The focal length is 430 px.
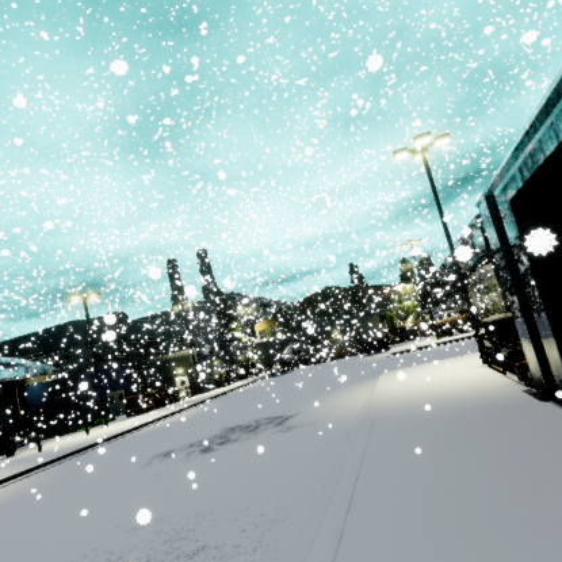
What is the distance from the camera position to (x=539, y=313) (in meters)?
9.56

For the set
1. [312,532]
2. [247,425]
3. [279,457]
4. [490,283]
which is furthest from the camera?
[490,283]

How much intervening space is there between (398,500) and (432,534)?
3.87ft

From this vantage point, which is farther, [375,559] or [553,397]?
[553,397]

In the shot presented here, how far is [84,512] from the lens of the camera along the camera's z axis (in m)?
8.66

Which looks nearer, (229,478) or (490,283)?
(229,478)

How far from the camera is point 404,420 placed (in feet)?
36.1

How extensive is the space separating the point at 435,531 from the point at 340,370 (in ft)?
104

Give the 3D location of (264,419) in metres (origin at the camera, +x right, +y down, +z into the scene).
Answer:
(-0.73, 6.10, 18.86)

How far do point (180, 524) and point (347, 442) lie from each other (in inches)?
184

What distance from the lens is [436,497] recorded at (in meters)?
5.91

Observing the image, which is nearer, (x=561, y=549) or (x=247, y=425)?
(x=561, y=549)

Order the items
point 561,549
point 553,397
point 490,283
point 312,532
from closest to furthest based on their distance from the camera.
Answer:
point 561,549 → point 312,532 → point 553,397 → point 490,283

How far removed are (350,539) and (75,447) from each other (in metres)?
22.2

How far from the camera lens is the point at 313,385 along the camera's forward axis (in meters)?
29.0

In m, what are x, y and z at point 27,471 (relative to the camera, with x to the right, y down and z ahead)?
(-11.21, 8.48, 18.70)

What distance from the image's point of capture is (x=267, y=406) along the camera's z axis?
22998 millimetres

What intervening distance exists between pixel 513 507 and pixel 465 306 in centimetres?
6779

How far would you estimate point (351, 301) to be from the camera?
63279 millimetres

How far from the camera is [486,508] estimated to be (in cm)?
525

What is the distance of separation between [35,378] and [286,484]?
4186 centimetres

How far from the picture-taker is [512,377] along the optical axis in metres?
13.5

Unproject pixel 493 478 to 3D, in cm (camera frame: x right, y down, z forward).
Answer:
(298, 280, 611)
